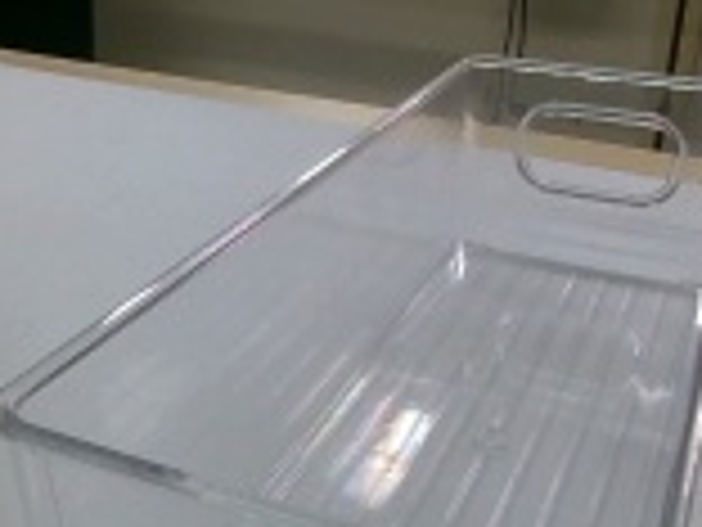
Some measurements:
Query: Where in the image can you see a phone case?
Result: no phone case in view
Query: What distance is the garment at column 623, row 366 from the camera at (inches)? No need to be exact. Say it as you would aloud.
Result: garment not visible
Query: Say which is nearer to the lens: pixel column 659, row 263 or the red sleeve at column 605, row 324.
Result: not visible
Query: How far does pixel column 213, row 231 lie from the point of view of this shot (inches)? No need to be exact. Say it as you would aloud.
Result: fifteen inches
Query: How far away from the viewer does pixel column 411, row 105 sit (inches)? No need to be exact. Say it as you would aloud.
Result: twelve inches
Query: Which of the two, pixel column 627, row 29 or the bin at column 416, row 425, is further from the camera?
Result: pixel column 627, row 29
